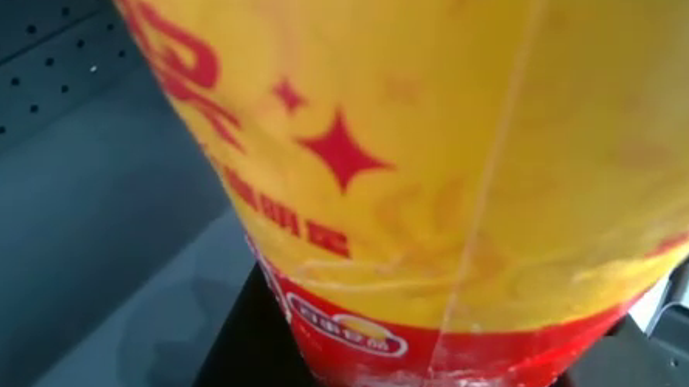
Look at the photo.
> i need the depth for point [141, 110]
374 mm
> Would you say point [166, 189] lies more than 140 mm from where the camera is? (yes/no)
yes
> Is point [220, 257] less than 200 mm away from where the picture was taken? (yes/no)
no
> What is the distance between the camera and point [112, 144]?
354 mm
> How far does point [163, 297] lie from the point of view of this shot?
287 mm
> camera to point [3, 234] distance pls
308 mm
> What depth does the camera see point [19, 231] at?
310 mm
